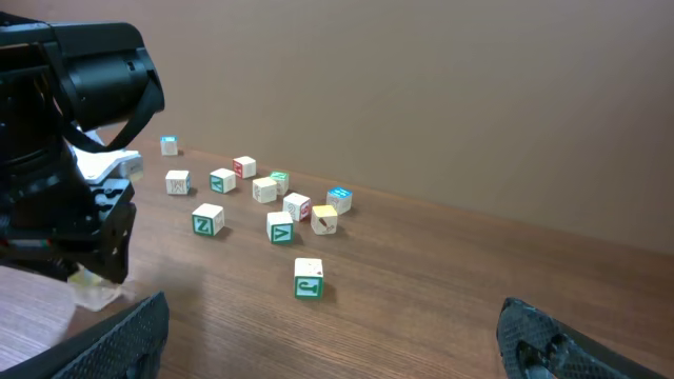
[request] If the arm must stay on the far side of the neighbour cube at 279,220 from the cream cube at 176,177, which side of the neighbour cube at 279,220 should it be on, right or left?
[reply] Right.
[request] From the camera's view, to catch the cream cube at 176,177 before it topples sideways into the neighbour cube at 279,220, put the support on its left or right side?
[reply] Right.
